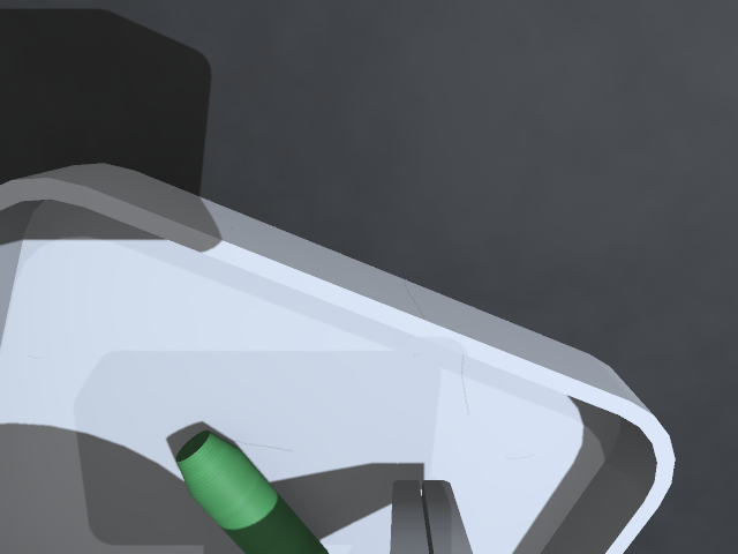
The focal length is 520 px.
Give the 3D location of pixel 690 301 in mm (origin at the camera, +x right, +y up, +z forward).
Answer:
(61, -5, 99)

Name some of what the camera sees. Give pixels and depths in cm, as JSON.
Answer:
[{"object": "plug", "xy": [242, 499], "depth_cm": 9.6}, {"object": "tray", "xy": [281, 387], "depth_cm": 10.1}]

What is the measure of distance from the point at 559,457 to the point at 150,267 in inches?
3.50

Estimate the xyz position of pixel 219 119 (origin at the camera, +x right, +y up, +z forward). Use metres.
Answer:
(-0.025, 0.027, 0.087)

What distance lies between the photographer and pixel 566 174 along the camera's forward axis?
0.296 feet

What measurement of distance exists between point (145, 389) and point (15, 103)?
0.055 meters

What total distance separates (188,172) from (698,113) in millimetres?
88

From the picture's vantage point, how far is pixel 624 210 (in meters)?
0.093

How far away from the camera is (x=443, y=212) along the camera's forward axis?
92 millimetres

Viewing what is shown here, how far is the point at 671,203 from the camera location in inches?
3.63

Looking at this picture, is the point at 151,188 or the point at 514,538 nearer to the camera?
the point at 151,188

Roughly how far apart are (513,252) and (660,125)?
0.032m

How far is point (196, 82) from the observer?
85 millimetres

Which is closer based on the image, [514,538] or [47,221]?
[47,221]

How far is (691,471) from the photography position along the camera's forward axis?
11.2 cm

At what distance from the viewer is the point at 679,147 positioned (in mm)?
89

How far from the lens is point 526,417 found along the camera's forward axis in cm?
10.3
